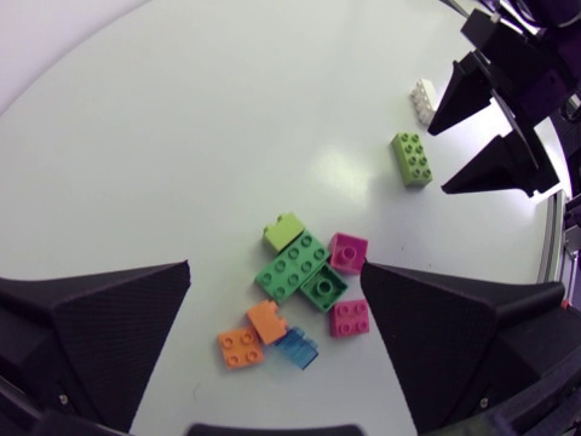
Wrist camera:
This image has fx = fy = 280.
How long is the wider green brick @ x=300, y=259 please?
A: 130 millimeters B: 62 millimeters
B
Which has the larger distance to the camera, the orange brick @ x=241, y=350 or the wider green brick @ x=300, y=259?
A: the wider green brick B: the orange brick
A
